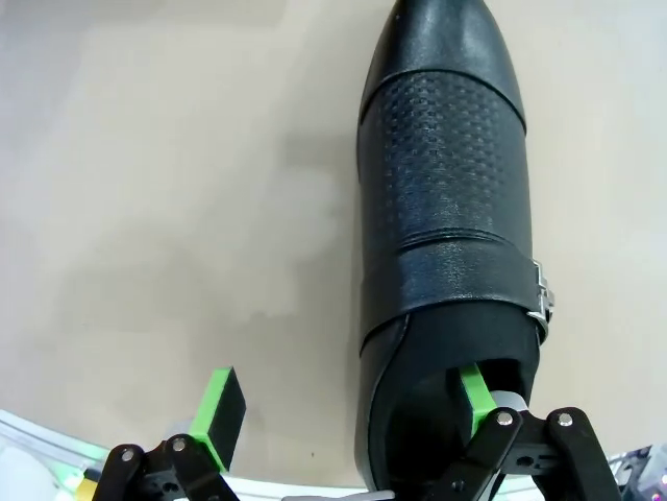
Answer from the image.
Operator: Work out how far the shoe @ (443, 240) is from the small metal buckle @ (544, 303).
1: 31 mm
2: 21 mm
3: 47 mm
4: 71 mm
Robot: 3: 47 mm
Operator: Work out how far point (249, 102) is from point (98, 410).
1: 339 mm
2: 223 mm
3: 147 mm
Robot: 2: 223 mm
Operator: Work out how far point (537, 188) is from point (221, 94).
1: 95 mm
2: 350 mm
3: 49 mm
4: 182 mm
Robot: 4: 182 mm
Operator: Work out how far point (361, 62) is from point (478, 157).
1: 88 mm
2: 361 mm
3: 44 mm
4: 179 mm
Robot: 1: 88 mm
Operator: Give the depth of point (537, 188) relative to the camera.
1: 119 mm
2: 197 mm
3: 73 mm
Robot: 2: 197 mm
